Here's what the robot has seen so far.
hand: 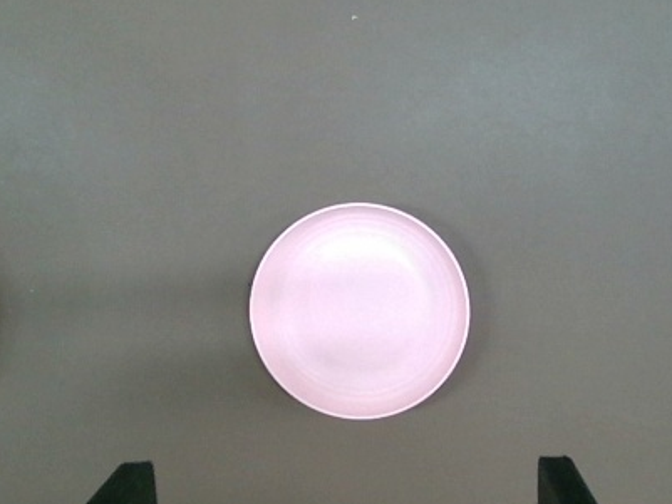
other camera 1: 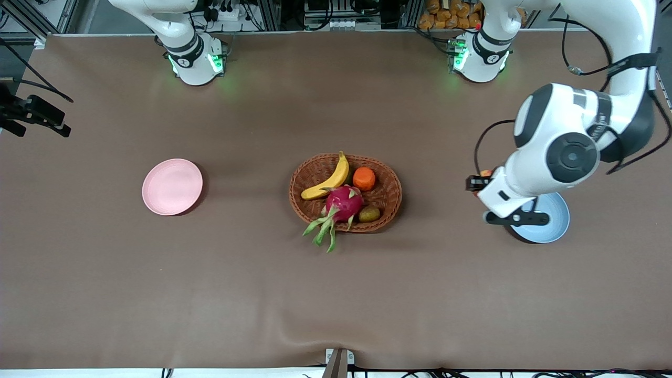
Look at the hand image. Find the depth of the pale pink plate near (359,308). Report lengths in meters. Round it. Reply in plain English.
Its depth is about 0.60 metres.
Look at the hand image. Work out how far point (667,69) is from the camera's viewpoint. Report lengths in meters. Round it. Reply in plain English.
It's 0.54 metres away.
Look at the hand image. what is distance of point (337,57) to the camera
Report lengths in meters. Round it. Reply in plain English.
Depth: 0.58 metres.
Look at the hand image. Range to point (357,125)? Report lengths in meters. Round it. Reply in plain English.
The depth is 0.58 metres.
